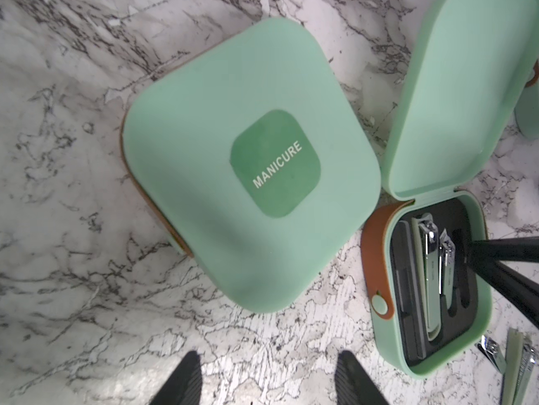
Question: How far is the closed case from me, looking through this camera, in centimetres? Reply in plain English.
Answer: I'd say 11.8 cm.

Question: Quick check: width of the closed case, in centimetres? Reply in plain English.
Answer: Probably around 10.2 cm.

